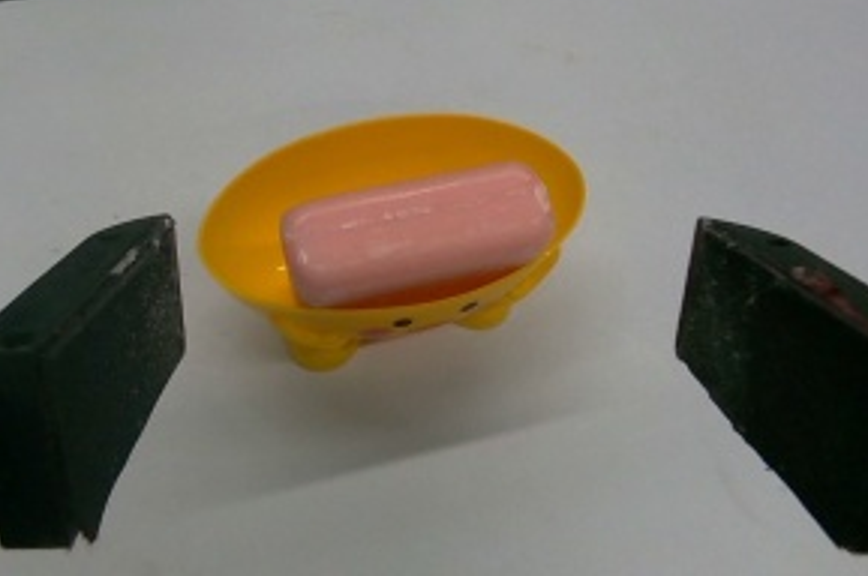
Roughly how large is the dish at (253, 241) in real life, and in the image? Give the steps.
True span ~ 12.4 cm
Opposite edges: (218, 278), (584, 182)
Apparent span = sqrt((584 - 218)**2 + (278 - 182)**2) = 378 px
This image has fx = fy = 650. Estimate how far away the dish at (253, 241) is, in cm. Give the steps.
Distance = focal length * true span / apparent span = 650 * 12.4 / 378 = 21.3 cm
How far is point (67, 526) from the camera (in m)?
0.068
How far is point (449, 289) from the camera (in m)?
0.193
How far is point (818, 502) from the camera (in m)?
0.072
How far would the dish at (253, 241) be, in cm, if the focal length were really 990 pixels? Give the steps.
Distance = focal length * true span / apparent span = 990 * 12.4 / 378 = 32.5 cm
